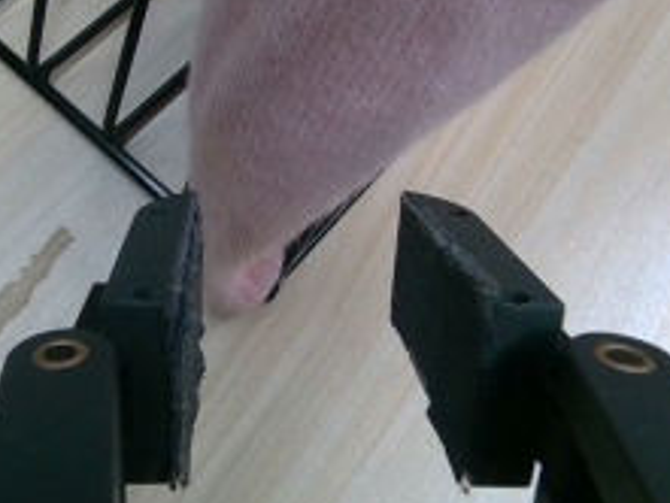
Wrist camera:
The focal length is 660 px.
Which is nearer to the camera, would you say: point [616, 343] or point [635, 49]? Point [616, 343].
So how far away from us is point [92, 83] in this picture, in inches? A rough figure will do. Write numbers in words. Eight inches.
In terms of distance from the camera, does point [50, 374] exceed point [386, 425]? No.
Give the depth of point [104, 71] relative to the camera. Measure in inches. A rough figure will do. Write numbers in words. Eight inches.
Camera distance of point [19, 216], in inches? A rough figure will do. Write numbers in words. Seven inches.
